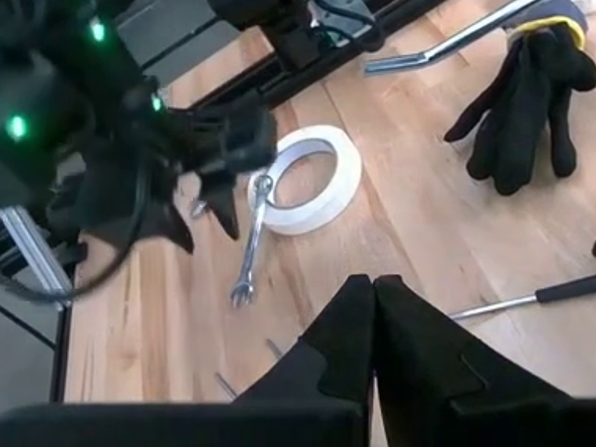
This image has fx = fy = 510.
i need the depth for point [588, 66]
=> ~34.5 cm
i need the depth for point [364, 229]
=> ~42.9 cm
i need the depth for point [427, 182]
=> ~42.0 cm
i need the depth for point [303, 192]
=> ~48.6 cm
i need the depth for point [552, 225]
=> ~34.6 cm
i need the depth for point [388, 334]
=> ~8.4 cm
